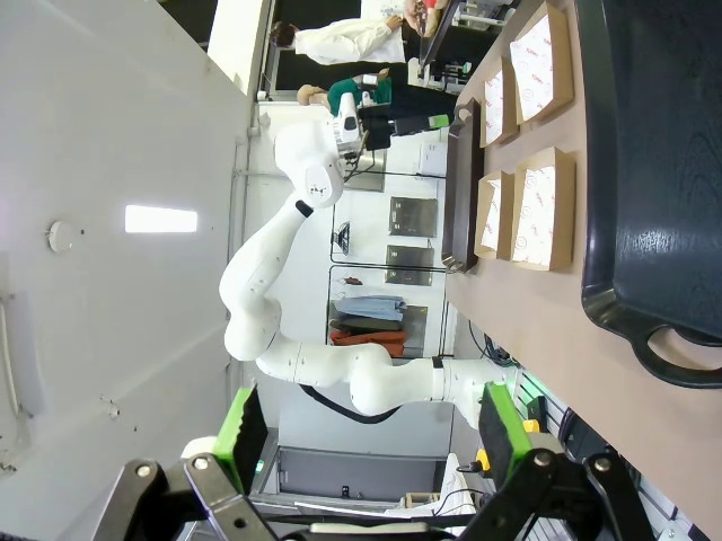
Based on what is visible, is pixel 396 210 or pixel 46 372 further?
pixel 396 210

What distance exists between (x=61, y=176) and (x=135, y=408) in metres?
1.589

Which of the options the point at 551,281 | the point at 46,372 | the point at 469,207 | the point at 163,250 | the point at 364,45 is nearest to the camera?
the point at 551,281

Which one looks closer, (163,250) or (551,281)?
(551,281)

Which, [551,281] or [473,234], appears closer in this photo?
[551,281]

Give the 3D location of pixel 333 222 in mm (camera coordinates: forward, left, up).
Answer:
(4331, 351, 611)

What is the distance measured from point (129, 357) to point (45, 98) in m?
1.681

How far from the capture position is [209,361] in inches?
144.83

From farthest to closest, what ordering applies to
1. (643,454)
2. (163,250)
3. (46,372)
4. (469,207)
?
(163,250) > (46,372) > (469,207) > (643,454)

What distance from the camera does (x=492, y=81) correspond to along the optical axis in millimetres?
671

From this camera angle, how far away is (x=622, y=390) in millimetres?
302

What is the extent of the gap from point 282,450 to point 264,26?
4901 mm

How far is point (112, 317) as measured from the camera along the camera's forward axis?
2157 mm

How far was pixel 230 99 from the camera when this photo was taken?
12.451ft

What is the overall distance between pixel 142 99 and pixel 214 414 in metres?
2.995

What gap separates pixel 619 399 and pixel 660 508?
211 millimetres

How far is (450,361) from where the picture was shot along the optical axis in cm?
100.9

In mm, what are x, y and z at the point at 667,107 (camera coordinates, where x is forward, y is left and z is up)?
(237, -235, 134)

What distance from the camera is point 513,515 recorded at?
0.072 meters

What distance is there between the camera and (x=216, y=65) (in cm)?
329.1

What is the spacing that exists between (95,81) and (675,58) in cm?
249.7

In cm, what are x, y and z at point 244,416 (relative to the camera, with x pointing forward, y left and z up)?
(11.1, 3.5, -4.0)

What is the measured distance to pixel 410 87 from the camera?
2822mm
